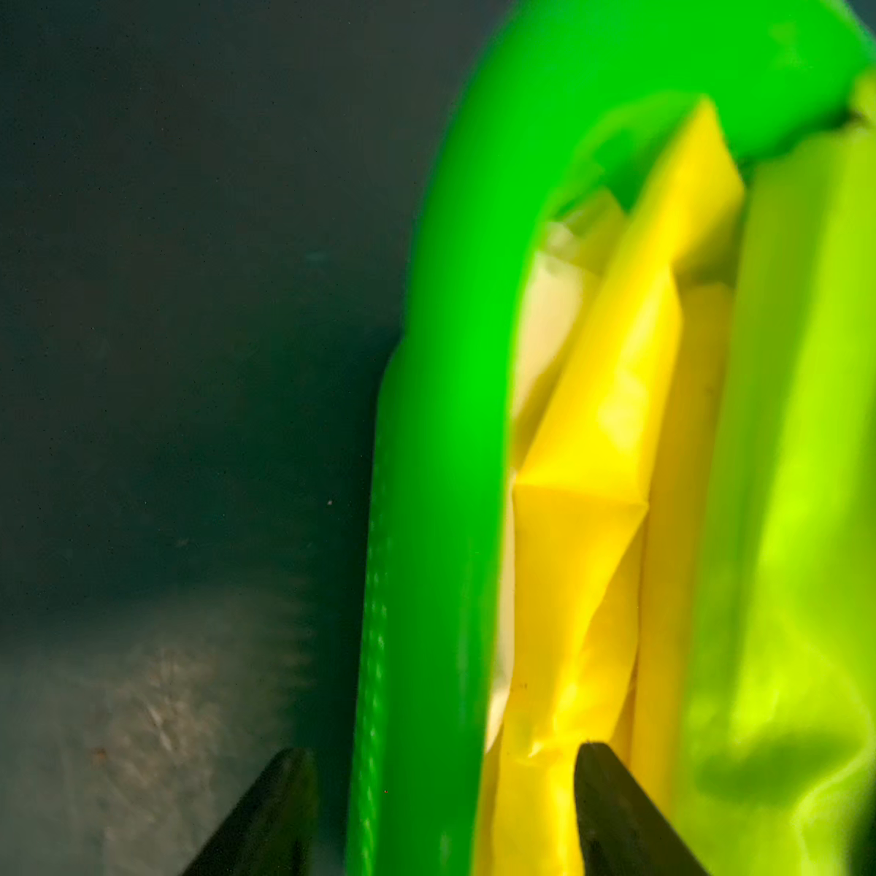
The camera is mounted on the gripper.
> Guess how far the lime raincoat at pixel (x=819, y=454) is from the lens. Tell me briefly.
Close to 9.0cm.
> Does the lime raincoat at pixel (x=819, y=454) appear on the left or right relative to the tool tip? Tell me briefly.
Looks like right.
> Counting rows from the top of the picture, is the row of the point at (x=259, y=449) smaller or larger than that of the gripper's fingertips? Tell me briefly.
The row number is smaller for the point at (x=259, y=449).
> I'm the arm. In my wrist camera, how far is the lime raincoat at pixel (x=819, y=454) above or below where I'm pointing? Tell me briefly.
Go 4.7cm up.
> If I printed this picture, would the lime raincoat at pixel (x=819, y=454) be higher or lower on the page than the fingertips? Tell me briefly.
The lime raincoat at pixel (x=819, y=454) is higher in the picture.
